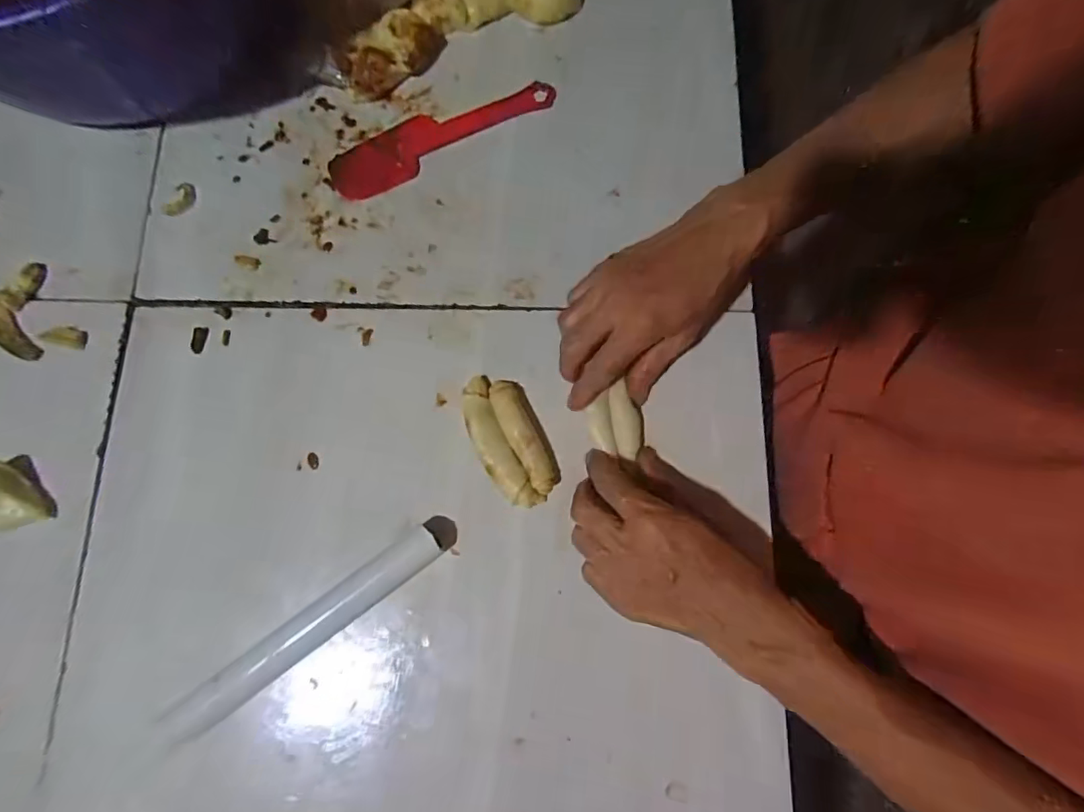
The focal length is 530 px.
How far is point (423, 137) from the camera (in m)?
0.442
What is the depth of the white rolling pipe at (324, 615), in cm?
35.6
